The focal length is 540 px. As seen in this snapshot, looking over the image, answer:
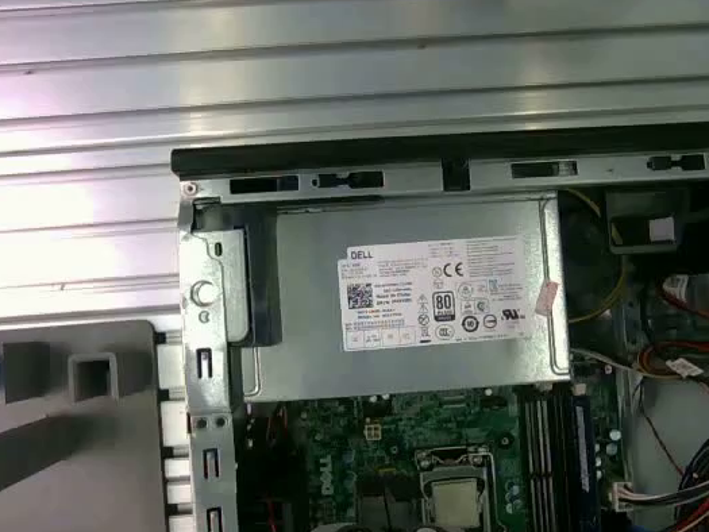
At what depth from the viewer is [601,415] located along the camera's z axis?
0.36 meters

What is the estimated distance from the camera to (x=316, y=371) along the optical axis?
216 mm

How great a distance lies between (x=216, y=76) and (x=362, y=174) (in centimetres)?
22.5

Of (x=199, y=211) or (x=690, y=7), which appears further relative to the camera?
(x=690, y=7)

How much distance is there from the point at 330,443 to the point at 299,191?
0.20 metres

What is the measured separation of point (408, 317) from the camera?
0.720ft

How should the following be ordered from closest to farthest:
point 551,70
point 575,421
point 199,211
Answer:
point 199,211 → point 575,421 → point 551,70

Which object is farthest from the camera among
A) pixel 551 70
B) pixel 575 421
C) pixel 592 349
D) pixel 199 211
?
pixel 551 70

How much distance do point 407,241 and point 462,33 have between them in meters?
0.24

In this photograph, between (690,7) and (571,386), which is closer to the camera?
(571,386)

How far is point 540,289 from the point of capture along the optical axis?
22.2 cm

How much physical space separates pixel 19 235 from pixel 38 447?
15.0 cm

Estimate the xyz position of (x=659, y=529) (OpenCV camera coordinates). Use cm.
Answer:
(19.9, 17.2, 33.8)

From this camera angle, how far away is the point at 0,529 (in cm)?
34.7

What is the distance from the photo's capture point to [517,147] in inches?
8.47

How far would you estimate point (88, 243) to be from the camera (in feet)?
1.23

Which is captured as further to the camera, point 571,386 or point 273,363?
point 571,386

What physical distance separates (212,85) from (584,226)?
0.28 m

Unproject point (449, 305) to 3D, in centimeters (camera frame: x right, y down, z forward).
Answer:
(3.9, 1.7, 22.1)

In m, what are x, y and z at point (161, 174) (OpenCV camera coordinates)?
(-0.137, -0.064, 0.381)

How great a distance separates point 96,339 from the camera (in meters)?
0.36

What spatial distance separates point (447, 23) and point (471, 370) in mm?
282

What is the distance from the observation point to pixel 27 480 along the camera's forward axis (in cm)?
35.1
